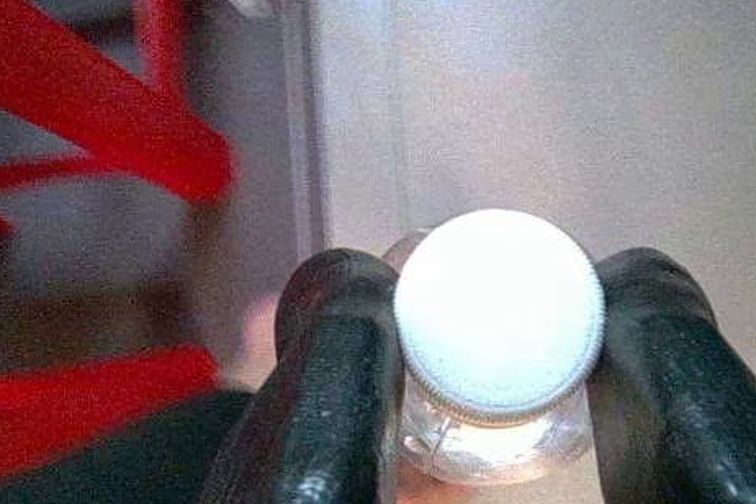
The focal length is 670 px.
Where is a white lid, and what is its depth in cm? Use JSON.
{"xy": [496, 310], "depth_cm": 8.6}
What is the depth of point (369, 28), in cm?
79.2
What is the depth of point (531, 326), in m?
0.086
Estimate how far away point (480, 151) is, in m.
0.740
